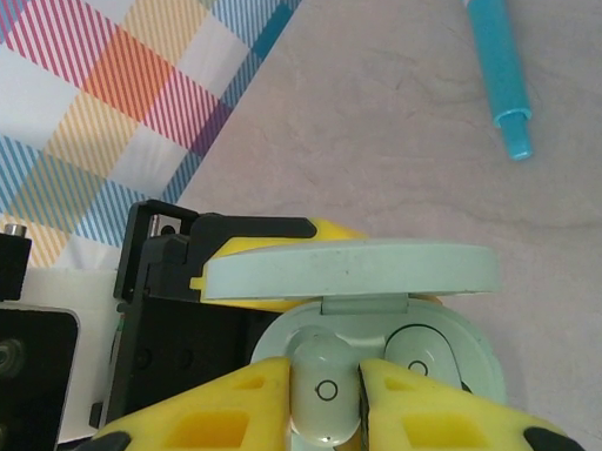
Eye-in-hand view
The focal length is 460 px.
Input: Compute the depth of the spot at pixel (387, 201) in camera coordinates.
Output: 45.5 cm
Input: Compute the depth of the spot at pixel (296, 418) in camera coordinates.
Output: 8.9 cm
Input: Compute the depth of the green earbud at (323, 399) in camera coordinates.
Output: 8.8 cm
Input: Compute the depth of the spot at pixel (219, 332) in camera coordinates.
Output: 16.2 cm
